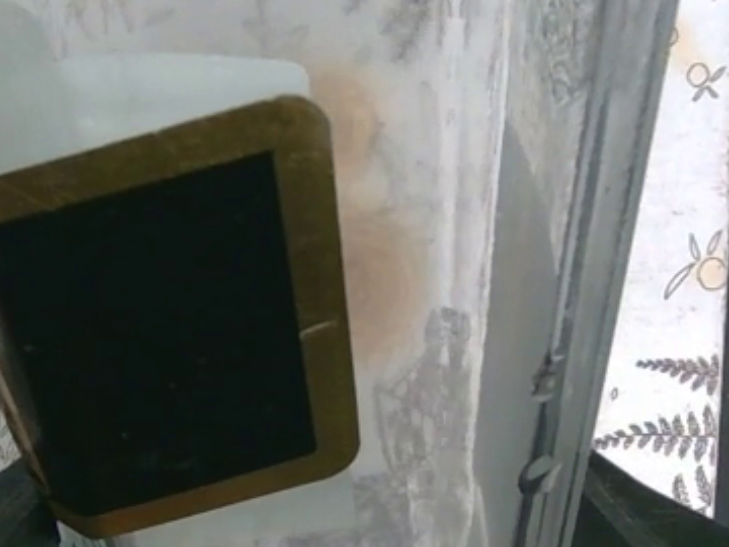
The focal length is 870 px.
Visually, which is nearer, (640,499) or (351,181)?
(351,181)

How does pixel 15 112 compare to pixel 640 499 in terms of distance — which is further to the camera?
pixel 640 499

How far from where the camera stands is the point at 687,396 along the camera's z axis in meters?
0.235

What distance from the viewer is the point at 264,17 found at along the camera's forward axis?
0.062 metres

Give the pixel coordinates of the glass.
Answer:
(290,25)

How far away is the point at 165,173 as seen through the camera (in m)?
0.066

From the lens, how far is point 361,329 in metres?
0.075

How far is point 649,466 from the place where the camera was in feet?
0.774

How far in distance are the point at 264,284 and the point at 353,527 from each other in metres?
0.032

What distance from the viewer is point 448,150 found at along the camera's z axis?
0.069 meters

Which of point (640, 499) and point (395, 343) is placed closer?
point (395, 343)

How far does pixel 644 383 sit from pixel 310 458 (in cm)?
17.3

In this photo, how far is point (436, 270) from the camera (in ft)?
0.244

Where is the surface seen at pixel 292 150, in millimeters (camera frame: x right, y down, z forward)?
(-5, -9, 66)

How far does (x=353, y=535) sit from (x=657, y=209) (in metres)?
0.169

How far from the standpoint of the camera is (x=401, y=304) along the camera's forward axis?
75 millimetres

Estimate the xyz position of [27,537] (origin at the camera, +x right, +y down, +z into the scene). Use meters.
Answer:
(-0.036, 0.028, 0.091)
